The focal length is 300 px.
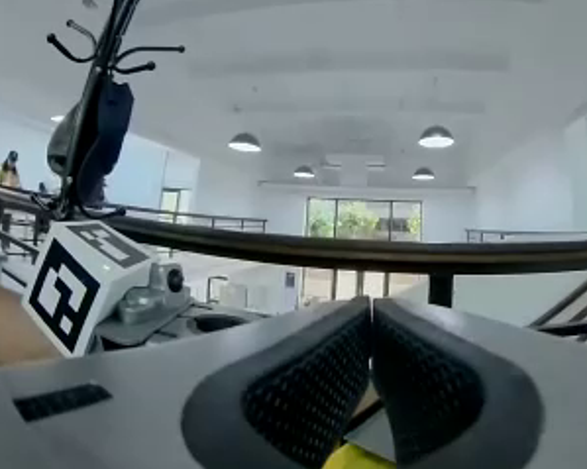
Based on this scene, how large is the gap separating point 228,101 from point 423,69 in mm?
3766

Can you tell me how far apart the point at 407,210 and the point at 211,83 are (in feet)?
15.731

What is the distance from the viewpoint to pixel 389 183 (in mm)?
6338

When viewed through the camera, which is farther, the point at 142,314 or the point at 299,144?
the point at 299,144

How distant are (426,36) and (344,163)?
3.507 metres

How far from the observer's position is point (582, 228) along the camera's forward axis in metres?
2.455

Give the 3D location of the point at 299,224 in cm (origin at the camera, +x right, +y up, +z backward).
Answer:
(13.1, 22.1, -709.3)

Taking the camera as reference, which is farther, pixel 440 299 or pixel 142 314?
pixel 440 299

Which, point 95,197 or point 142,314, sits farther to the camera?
point 95,197

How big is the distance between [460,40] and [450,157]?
2.947m

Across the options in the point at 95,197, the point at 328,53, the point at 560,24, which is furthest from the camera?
the point at 328,53

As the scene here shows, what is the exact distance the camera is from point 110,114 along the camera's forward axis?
2.125 feet

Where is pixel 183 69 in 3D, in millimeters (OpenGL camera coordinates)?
(-2100, 2780, -4784)

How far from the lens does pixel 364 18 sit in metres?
3.040

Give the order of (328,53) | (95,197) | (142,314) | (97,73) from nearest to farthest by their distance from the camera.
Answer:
(142,314)
(97,73)
(95,197)
(328,53)

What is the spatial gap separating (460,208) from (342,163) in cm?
280.2

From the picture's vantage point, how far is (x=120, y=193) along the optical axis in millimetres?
6002

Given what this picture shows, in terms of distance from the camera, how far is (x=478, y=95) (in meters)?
4.043

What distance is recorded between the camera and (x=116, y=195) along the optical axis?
19.601 feet

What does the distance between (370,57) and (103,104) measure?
4.222 metres

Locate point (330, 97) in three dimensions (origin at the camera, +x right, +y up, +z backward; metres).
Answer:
(0.607, 2.460, -4.956)

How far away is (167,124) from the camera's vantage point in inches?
235.37

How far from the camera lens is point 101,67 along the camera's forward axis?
2.110ft
